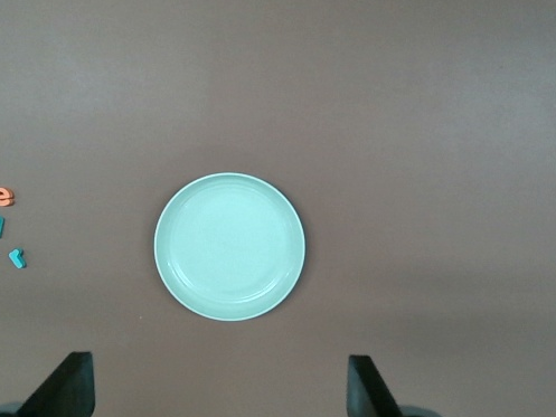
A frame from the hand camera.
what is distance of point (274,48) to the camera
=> 22.1 inches.
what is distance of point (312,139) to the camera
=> 22.7 inches.
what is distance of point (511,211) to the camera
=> 23.4 inches.
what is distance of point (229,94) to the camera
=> 22.3 inches.
